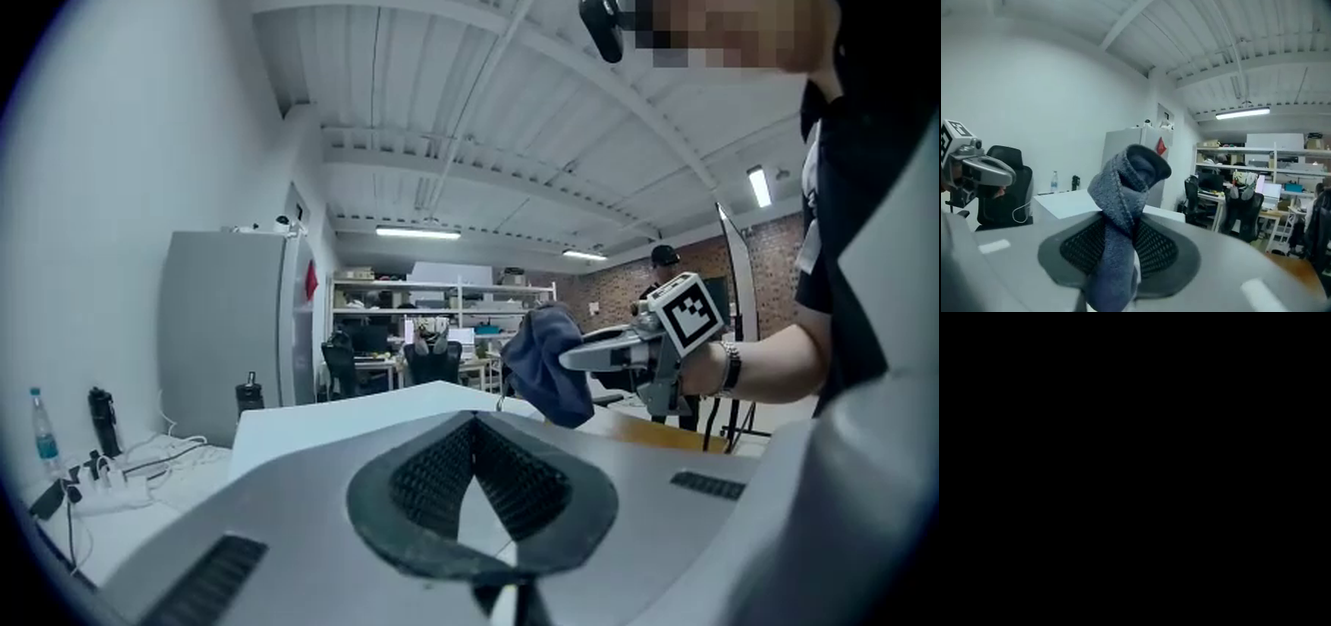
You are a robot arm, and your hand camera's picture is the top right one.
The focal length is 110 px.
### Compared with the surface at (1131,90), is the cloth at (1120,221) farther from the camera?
No

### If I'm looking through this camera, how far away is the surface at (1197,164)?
Around 2.933 meters

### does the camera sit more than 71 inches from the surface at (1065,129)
No

